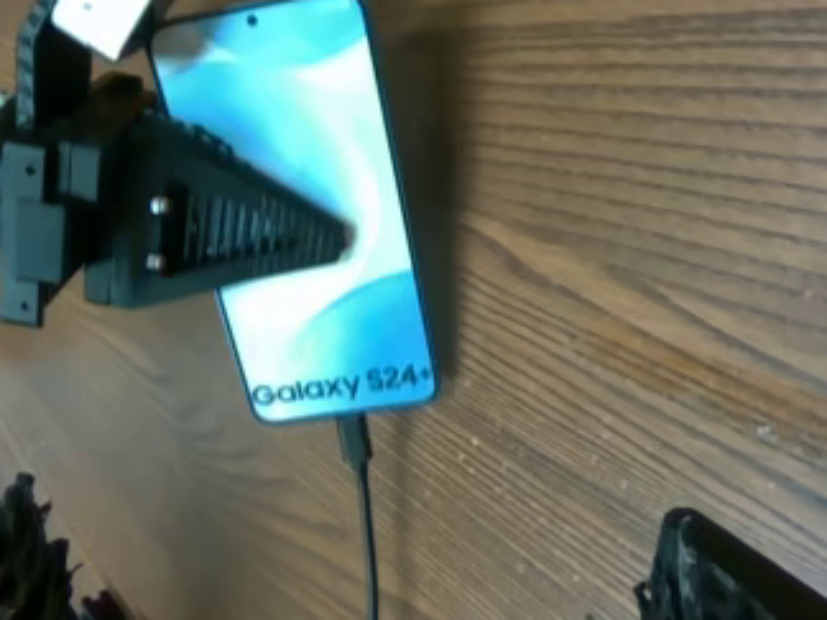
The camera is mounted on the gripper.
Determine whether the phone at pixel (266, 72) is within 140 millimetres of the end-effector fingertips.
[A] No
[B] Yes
A
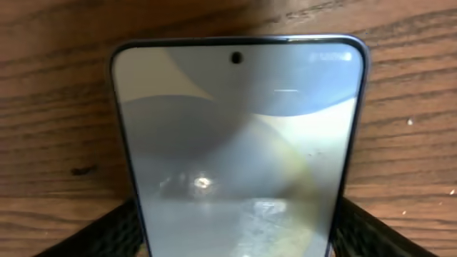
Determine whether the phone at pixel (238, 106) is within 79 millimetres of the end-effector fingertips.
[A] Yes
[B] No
A
